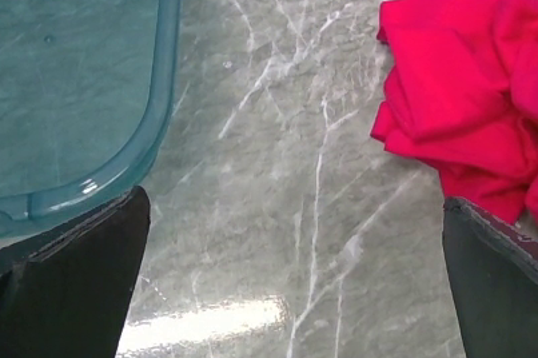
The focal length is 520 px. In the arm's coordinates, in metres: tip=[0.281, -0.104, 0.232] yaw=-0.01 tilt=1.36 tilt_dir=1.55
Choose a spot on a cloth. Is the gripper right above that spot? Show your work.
Cloth: pixel (534, 99)
Where the gripper would land: (293, 322)
Error right in the image: about 0.152 m
Error up in the image: about 0.128 m
Image right, in the arm's axes = (cos(yaw), sin(yaw)) = (cos(-0.01), sin(-0.01)) = (1.000, -0.010)
Image up, in the arm's axes = (-sin(yaw), cos(yaw)) = (0.010, 1.000)
Move = error right * image right + error up * image up = 0.152 * (1.000, -0.010) + 0.128 * (0.010, 1.000) = (0.153, 0.126) m
Target = tip + move = (0.281, -0.104) + (0.153, 0.126) = (0.434, 0.022) m
Length of the move = sqrt(0.153^2 + 0.126^2) = 0.198 m
Lined up (within 0.02 m)? 0.198 >= 0.02, so no
